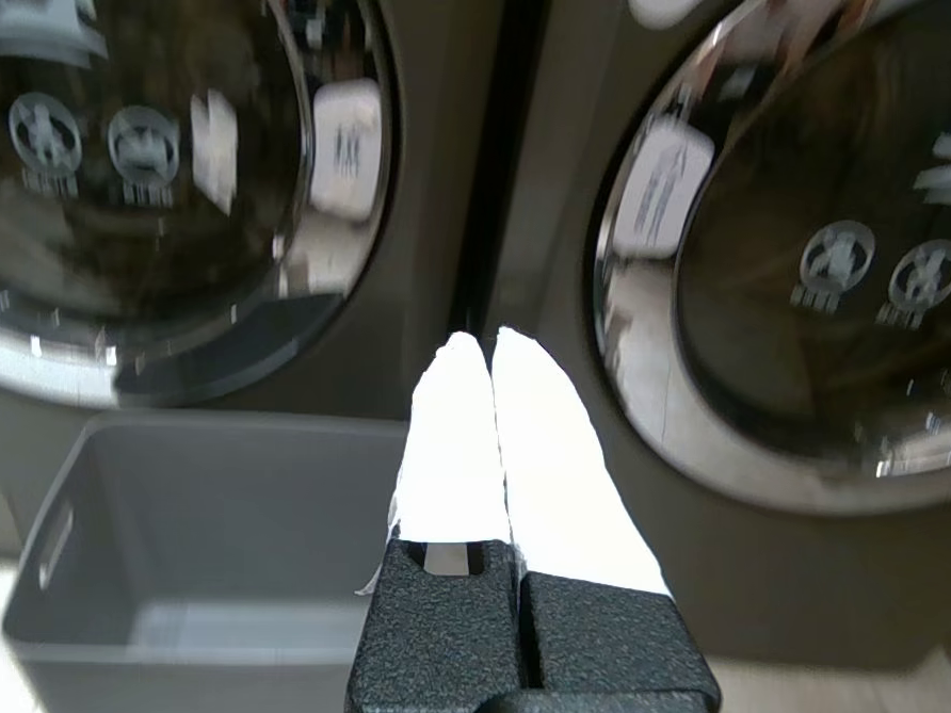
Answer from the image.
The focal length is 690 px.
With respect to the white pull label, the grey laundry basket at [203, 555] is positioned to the left in the frame.
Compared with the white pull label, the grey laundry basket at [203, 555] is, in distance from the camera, farther.
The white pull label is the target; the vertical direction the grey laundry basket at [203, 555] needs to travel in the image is up.
